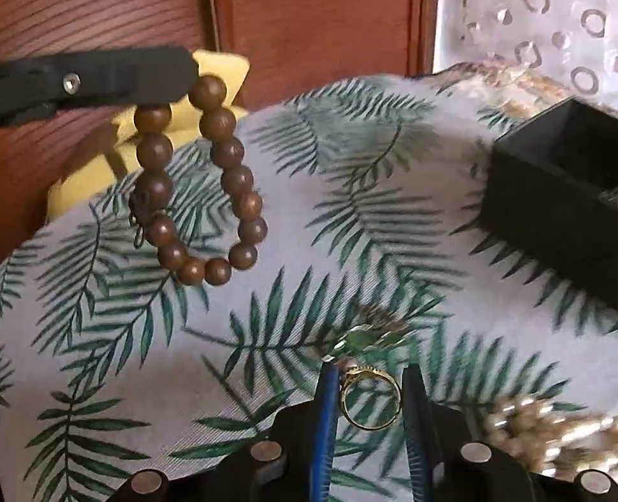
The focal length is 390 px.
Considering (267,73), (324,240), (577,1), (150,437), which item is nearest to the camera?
(150,437)

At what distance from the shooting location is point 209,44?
797 millimetres

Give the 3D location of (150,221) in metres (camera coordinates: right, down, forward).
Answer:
(-0.056, -0.011, 0.131)

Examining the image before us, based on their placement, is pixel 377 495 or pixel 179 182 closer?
pixel 377 495

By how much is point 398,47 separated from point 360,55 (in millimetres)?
179

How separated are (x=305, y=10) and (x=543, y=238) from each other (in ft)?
3.09

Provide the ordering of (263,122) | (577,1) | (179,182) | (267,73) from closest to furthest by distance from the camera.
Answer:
(179,182) → (263,122) → (267,73) → (577,1)

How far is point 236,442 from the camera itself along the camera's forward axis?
0.464ft

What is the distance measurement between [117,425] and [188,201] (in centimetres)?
16.2

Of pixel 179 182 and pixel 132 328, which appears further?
pixel 179 182

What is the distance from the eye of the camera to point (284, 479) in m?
0.07

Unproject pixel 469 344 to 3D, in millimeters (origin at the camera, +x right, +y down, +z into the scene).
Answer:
(70, 41, 159)

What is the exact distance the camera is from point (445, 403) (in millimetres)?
141

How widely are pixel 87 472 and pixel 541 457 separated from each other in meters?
0.18

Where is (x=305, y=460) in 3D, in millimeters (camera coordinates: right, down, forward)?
(-2, 43, 74)

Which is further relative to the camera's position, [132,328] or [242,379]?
[132,328]

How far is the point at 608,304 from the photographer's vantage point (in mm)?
156

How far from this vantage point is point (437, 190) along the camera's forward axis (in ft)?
0.80

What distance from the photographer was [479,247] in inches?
7.93

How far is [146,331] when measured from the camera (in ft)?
0.62

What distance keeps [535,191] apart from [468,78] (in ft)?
3.62

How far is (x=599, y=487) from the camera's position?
0.168 feet

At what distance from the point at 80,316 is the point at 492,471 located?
22.4 cm
